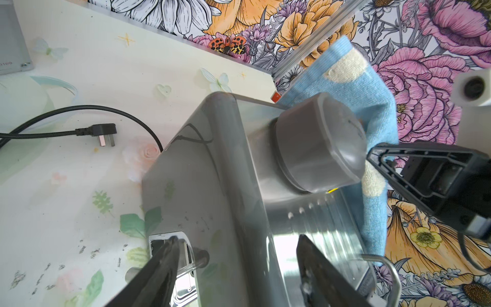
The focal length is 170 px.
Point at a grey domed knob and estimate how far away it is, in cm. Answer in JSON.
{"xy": [321, 139], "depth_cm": 12.0}
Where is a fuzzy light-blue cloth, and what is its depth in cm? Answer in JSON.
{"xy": [341, 75], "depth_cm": 16.7}
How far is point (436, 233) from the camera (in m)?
0.50
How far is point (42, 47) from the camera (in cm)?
30.3
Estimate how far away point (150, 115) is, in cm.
38.1
